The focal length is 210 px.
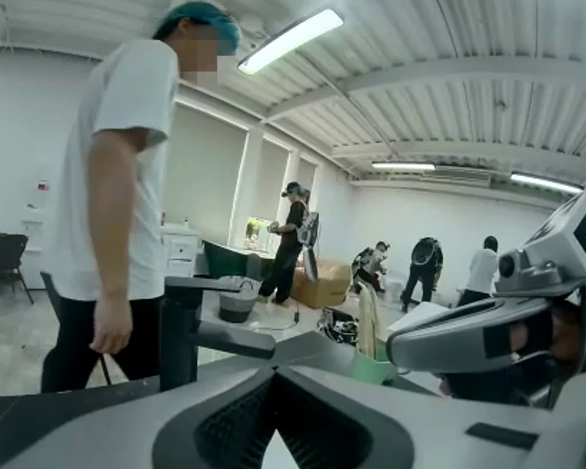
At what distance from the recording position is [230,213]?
11.448 ft

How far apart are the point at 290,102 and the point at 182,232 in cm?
236.7

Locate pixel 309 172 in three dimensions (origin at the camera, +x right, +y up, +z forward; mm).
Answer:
(370, 1375, 4768)

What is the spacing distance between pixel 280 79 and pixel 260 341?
3.155 metres

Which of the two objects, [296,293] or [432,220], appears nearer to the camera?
[296,293]

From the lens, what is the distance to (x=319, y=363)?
0.413 m

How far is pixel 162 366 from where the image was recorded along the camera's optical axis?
0.747 ft

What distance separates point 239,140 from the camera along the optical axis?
3.411m

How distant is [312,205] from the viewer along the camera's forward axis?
486.7 cm

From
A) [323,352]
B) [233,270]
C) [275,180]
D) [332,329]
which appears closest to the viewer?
[323,352]

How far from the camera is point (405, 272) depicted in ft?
14.661

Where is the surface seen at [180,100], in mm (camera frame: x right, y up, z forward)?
(-1483, 1898, 2559)

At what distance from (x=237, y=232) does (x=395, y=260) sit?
3435mm

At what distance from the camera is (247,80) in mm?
2628

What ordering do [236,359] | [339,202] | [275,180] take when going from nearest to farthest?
[236,359] < [275,180] < [339,202]

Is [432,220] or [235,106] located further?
[432,220]

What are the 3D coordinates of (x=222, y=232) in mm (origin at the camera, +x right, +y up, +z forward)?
(-1147, 50, 3405)

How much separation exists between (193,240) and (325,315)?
6.106ft

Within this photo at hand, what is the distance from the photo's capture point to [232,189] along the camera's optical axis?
344.7 cm

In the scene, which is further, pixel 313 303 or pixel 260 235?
pixel 260 235

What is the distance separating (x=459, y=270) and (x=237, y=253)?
4180 mm

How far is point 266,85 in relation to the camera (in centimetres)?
270.9

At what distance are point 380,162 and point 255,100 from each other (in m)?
2.467
